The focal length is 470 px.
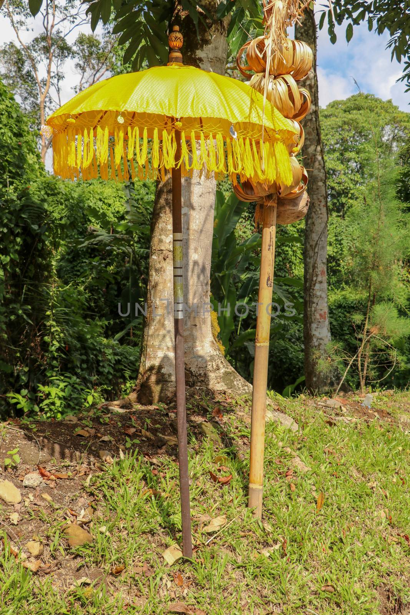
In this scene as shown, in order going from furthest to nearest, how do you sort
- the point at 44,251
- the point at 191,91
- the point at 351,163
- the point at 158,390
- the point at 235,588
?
the point at 351,163
the point at 44,251
the point at 158,390
the point at 235,588
the point at 191,91

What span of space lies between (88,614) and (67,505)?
58 cm

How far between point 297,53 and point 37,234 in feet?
9.41

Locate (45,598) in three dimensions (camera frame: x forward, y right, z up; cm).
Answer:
(200, -68, -125)

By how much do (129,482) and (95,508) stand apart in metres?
0.24

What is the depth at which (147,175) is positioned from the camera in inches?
96.3

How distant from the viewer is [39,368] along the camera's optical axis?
4727mm

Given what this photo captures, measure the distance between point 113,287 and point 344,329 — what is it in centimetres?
489

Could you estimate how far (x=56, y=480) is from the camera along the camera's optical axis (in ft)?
8.57

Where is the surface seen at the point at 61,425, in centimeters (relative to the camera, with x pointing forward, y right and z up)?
(317, -97, -80)

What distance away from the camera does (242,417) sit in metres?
3.59

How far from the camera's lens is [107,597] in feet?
6.82

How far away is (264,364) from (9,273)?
8.83 feet

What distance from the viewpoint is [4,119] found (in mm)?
4422

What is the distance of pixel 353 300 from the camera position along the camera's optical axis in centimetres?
964

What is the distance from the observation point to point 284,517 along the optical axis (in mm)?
2680

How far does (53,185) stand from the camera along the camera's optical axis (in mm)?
4754

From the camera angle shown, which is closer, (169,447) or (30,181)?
(169,447)

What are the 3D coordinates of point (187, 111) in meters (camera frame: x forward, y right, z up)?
(1.80, -0.07, 0.75)

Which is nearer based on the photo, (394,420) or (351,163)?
(394,420)

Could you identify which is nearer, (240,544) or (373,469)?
(240,544)

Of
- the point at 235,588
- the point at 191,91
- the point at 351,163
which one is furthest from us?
the point at 351,163

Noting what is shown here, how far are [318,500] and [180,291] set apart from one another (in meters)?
1.62
